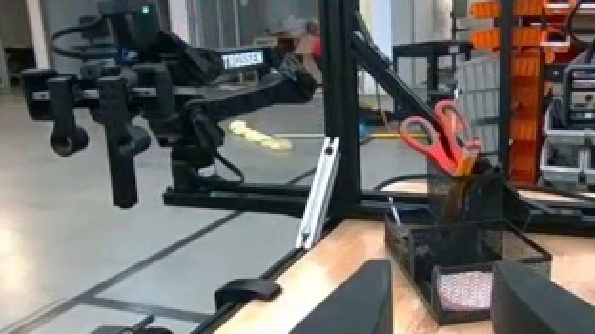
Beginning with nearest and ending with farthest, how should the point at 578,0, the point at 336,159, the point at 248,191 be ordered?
the point at 336,159
the point at 248,191
the point at 578,0

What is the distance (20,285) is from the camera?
2.778 meters

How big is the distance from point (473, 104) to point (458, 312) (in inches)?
91.88

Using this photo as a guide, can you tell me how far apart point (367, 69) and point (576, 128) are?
1.627m

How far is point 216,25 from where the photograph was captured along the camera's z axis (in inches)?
225.36

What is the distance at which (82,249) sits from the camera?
315.4 centimetres

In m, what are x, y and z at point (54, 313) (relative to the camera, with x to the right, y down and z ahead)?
(-0.911, 0.561, 2.474)

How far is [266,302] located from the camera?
585 millimetres

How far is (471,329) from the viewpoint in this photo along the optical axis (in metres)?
0.501

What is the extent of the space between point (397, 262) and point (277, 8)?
5163 millimetres

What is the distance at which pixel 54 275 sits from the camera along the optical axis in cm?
284.6

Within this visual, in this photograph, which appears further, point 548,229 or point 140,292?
point 140,292

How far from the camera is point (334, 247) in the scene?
710mm

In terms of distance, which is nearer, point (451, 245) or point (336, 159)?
point (451, 245)

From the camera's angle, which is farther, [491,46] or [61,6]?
[61,6]

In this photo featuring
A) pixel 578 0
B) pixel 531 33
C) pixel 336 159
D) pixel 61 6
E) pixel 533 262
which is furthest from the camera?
pixel 61 6

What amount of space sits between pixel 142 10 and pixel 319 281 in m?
0.349

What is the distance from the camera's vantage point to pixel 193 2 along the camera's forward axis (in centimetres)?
573.5

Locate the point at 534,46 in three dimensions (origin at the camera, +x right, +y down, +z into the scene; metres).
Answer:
(0.933, -0.472, 2.328)

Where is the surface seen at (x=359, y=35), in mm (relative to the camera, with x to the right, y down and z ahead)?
(77, -158, 742)

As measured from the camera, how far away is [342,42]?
748mm

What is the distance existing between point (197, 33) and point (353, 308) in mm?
5879

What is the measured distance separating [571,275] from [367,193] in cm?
31.3
